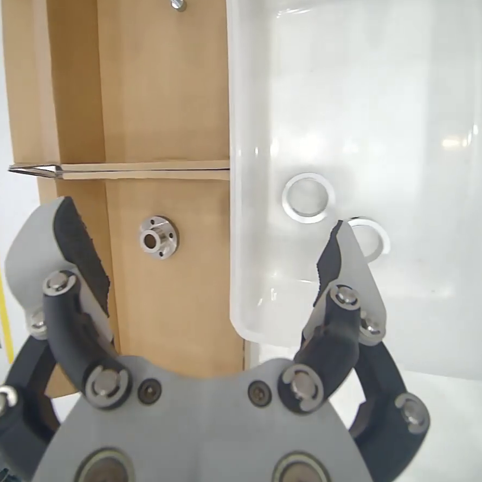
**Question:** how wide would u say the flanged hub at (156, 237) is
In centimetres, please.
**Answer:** 4.7 centimetres

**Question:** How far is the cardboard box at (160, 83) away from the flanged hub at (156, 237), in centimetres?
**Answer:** 18.1 centimetres

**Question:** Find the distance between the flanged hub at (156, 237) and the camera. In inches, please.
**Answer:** 12.1 inches

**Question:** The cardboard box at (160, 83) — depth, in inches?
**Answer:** 11.8 inches

